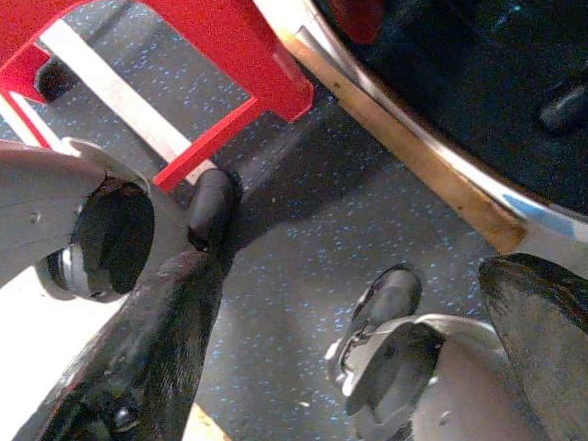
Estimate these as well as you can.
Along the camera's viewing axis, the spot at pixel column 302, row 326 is 0.627 m out.
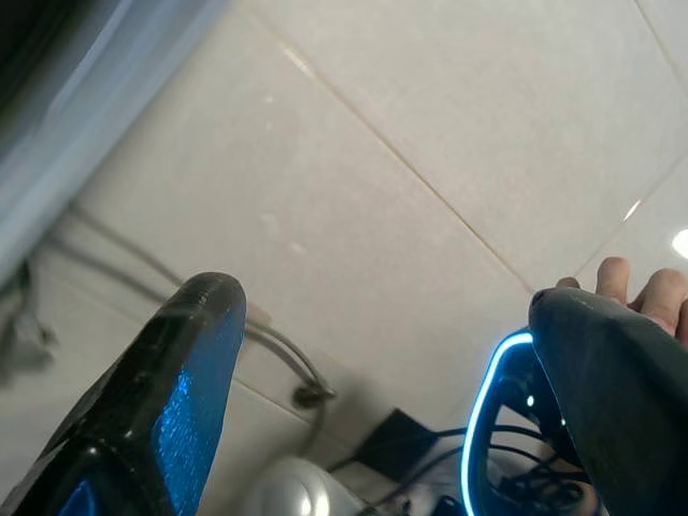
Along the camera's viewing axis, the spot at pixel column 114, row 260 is 0.370 m out.
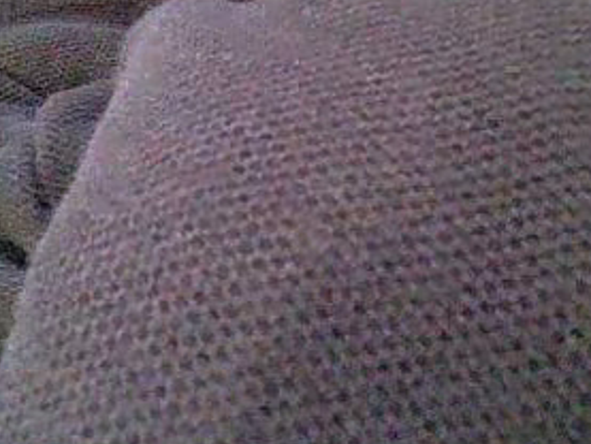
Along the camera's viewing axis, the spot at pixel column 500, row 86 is 0.059 m out.
